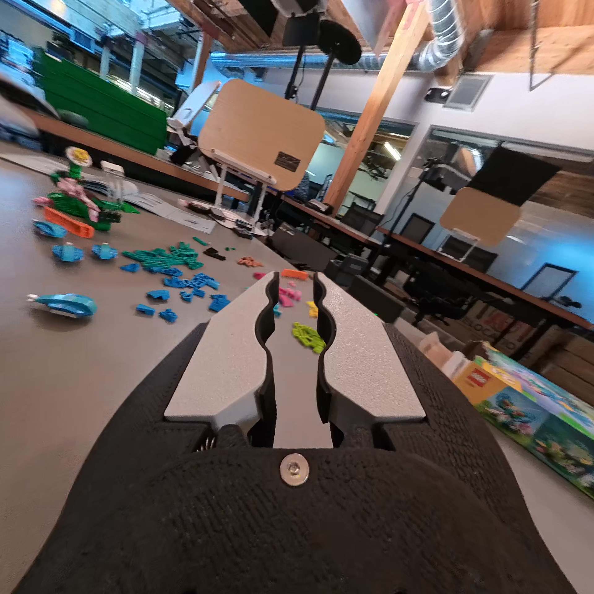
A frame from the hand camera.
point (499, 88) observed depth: 3.036 metres
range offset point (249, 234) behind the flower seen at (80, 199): 0.368 metres
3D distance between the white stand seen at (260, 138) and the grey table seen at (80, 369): 0.752 metres
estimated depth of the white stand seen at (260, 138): 0.724 metres
